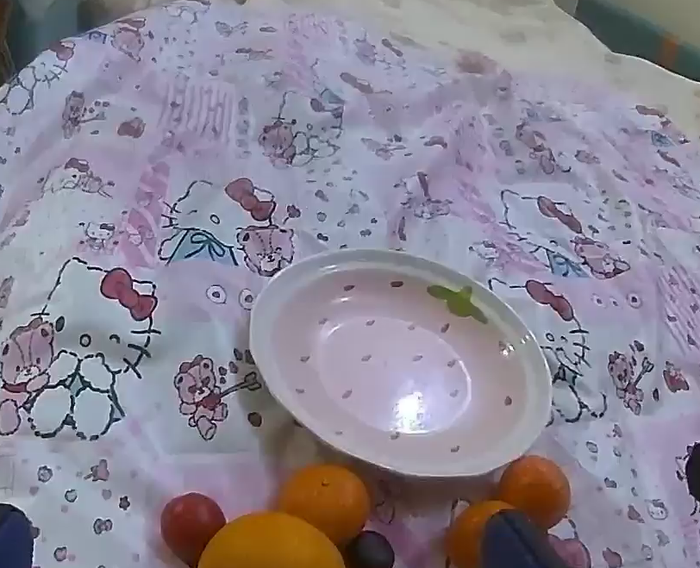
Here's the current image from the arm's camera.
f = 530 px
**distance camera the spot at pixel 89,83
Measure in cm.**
The camera is 47.5 cm from the spot at pixel 89,83.

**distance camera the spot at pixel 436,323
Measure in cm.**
The camera is 39.1 cm from the spot at pixel 436,323.

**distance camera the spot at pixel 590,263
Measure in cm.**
The camera is 48.1 cm from the spot at pixel 590,263.

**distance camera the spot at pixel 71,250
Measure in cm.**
The camera is 33.1 cm from the spot at pixel 71,250.

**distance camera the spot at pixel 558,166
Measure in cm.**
The camera is 59.4 cm from the spot at pixel 558,166.

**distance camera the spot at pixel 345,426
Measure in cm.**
The camera is 29.7 cm from the spot at pixel 345,426.

